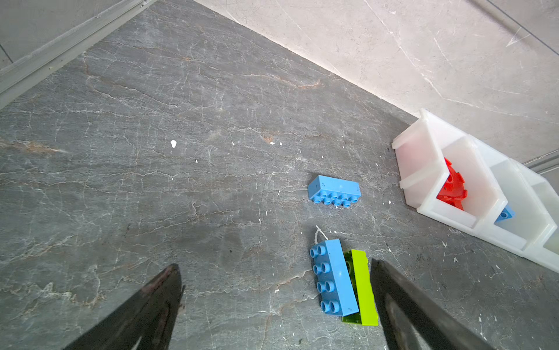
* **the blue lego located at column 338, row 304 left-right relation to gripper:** right
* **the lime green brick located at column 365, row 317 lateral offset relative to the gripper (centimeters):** right by 8.4
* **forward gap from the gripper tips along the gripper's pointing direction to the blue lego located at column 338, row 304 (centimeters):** 4.9
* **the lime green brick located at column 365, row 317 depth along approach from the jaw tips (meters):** 0.044
